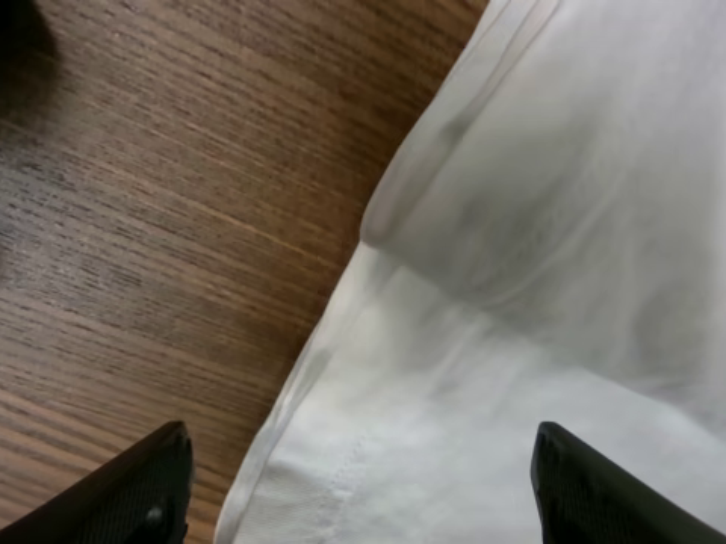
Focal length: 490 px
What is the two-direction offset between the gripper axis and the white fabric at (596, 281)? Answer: Right: 2.1 inches, up: 0.8 inches.
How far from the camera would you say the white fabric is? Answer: 4.5 inches.
